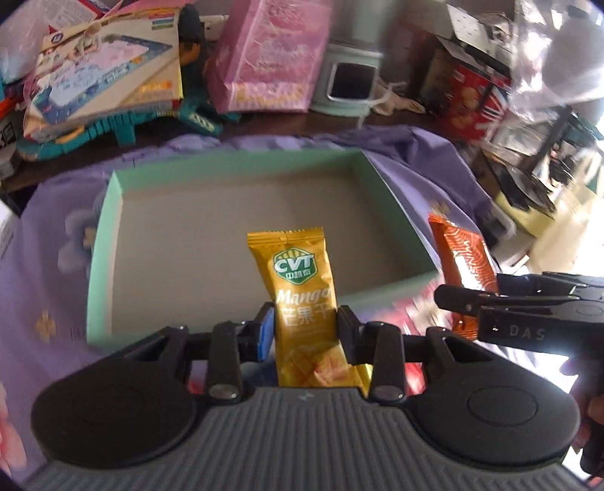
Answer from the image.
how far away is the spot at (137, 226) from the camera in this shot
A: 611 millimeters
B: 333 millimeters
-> B: 333 millimeters
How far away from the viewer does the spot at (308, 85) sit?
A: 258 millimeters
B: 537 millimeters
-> B: 537 millimeters
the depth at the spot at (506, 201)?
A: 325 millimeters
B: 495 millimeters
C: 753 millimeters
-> B: 495 millimeters
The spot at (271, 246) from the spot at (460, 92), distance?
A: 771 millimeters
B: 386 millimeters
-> A: 771 millimeters
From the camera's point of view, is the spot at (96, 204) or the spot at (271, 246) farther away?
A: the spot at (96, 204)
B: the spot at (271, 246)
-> A: the spot at (96, 204)
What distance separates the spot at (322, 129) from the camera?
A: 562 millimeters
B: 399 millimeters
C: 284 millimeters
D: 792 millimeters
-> A: 562 millimeters
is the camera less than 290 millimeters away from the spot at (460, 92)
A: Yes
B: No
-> B: No
